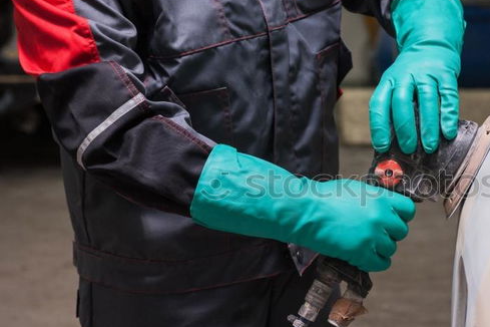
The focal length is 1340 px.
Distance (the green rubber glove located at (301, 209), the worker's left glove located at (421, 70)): 0.8ft
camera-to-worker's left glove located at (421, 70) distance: 5.4ft
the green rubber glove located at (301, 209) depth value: 5.1ft
